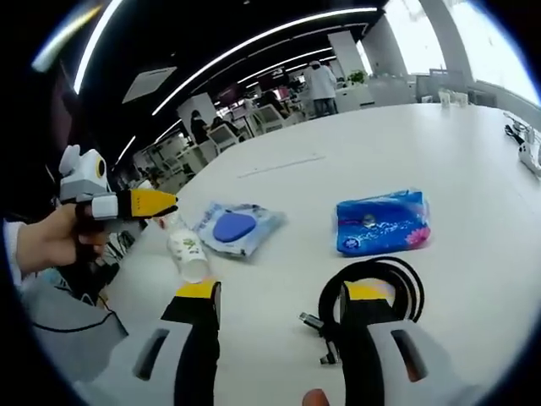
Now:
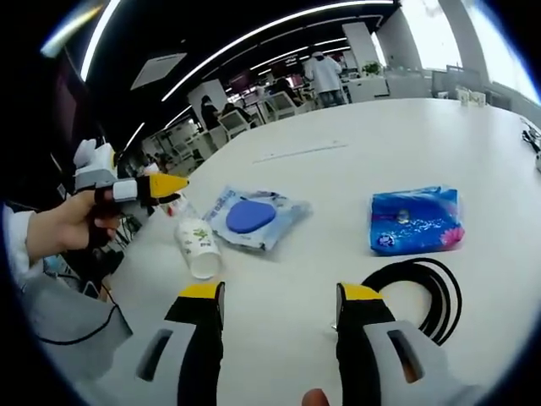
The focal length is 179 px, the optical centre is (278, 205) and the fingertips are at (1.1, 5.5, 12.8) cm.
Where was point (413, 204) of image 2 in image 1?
[378, 208]
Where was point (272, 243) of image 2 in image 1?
[251, 250]
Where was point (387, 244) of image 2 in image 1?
[353, 246]
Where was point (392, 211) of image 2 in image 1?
[357, 217]
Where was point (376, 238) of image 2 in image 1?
[343, 241]
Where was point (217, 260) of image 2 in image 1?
[205, 267]
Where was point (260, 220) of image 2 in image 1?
[242, 230]
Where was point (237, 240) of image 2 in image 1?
[222, 248]
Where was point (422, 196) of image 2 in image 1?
[387, 201]
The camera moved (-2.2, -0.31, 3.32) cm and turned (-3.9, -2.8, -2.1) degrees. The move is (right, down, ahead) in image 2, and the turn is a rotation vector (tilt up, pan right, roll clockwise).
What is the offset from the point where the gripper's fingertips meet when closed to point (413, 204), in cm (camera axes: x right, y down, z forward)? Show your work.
Same point in image 1: (378, 208)
Lens distortion: too large to triangulate
Depth: about 17.7 cm
Right of the camera: about 17.0 cm
Down from the camera: about -0.2 cm
From the fingertips = (right, down, depth) - fingertips = (17.0, -0.2, 17.7) - (1.1, 5.5, 12.8) = (15.9, -5.7, 4.9) cm
Is that point where the fingertips would close? no
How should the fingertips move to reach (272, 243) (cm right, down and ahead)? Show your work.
Same point in image 1: (251, 250)
Lens distortion: too large to triangulate
Depth: about 23.5 cm
Right of the camera = (x - centre x) * depth / focal length = (272 - 278) * 23.5 / 179 = -0.8 cm
Down from the camera = (y - centre y) * depth / focal length = (243 - 205) * 23.5 / 179 = 5.0 cm
From the fingertips = (right, down, depth) - fingertips = (-0.8, 5.0, 23.5) - (1.1, 5.5, 12.8) = (-1.9, -0.5, 10.7) cm
Is that point where the fingertips would close? no
